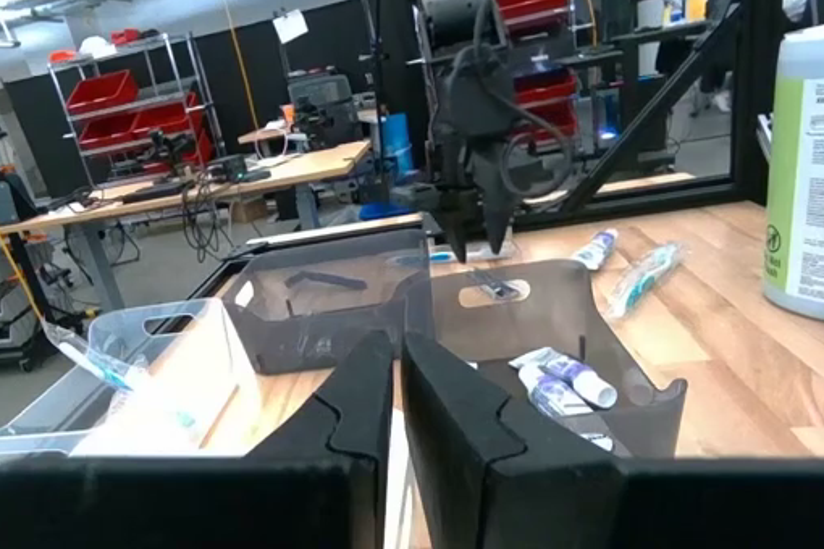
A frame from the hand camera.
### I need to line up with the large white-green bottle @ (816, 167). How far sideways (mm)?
326 millimeters right

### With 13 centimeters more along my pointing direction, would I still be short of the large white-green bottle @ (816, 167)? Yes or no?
Yes

